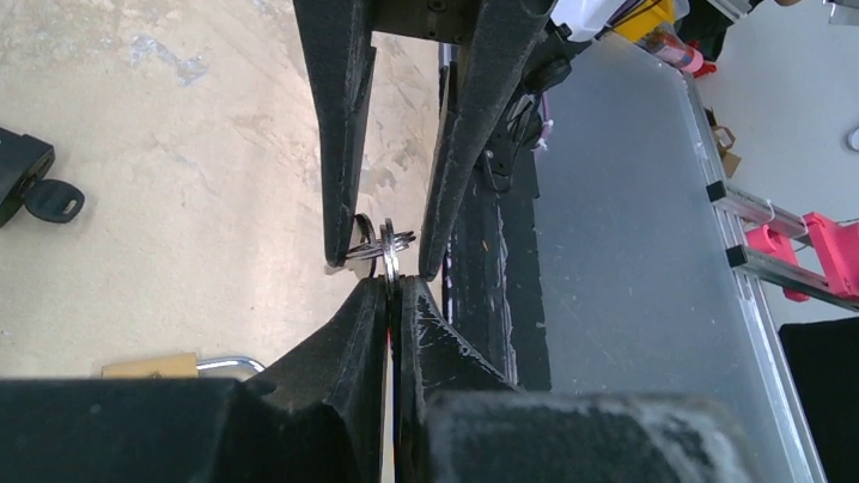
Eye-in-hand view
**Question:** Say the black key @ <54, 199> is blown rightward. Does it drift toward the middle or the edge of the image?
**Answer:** The middle.

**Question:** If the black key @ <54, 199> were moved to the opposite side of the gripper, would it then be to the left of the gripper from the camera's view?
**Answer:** No.

